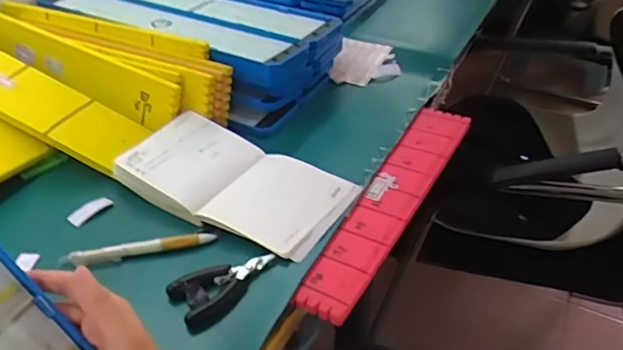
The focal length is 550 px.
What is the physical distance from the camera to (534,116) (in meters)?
1.22

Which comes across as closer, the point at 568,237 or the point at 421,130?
the point at 421,130

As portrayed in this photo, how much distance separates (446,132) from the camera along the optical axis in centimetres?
68.8

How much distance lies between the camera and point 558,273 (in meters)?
1.01

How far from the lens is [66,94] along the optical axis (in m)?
0.67

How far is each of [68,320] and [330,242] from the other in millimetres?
245

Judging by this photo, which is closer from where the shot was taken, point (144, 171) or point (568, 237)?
point (144, 171)

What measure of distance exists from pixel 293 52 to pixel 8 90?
34.9 centimetres

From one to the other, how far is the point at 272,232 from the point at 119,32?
39.8 cm

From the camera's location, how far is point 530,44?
124.9 centimetres

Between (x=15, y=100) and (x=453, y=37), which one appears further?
(x=453, y=37)

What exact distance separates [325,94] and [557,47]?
0.68 m

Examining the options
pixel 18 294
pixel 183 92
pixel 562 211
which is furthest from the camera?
pixel 562 211

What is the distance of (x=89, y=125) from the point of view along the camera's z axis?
647 millimetres

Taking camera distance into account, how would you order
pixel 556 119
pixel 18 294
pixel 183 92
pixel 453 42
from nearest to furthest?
pixel 18 294
pixel 183 92
pixel 453 42
pixel 556 119

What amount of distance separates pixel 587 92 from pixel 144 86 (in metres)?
2.19

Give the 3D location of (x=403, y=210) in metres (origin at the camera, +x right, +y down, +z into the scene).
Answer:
(0.094, 0.037, 0.570)

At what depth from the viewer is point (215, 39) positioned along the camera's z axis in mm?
798

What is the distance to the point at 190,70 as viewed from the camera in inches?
26.76

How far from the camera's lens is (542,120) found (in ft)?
4.03

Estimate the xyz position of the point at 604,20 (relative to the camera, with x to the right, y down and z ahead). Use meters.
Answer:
(0.793, -0.419, 1.524)

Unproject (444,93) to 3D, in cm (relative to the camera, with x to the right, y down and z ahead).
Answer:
(19.5, -12.0, 81.8)

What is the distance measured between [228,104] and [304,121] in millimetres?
121
